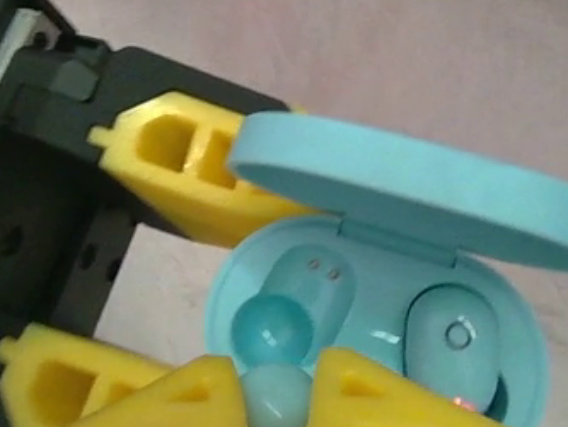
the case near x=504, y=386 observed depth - 11.0 centimeters.
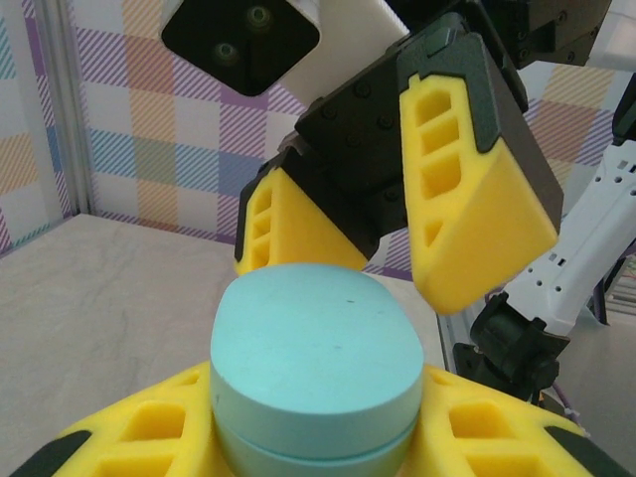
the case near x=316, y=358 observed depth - 6.2 centimeters.
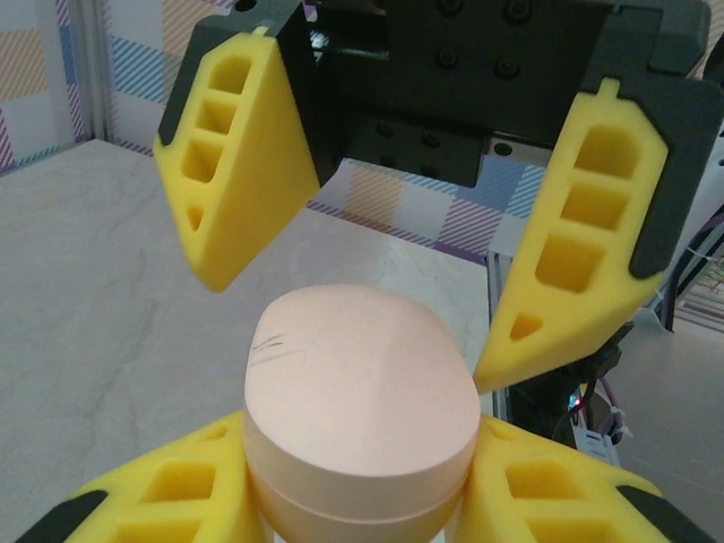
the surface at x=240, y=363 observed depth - 45.1 centimeters.
